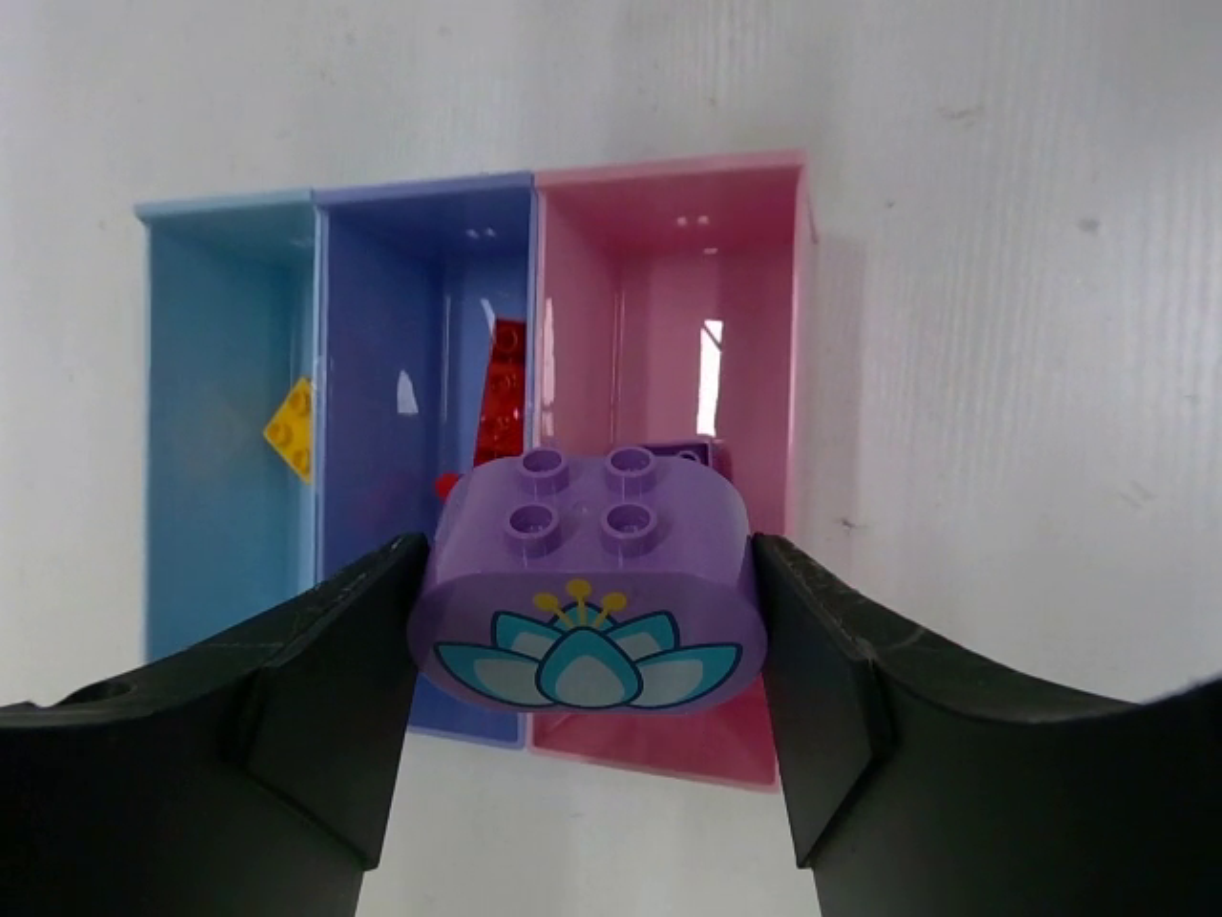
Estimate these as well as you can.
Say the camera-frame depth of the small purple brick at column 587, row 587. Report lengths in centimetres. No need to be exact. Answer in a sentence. The estimated depth of the small purple brick at column 587, row 587 from the camera is 12 centimetres.
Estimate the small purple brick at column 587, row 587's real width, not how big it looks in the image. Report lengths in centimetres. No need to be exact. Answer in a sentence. The small purple brick at column 587, row 587 measures 6 centimetres across.
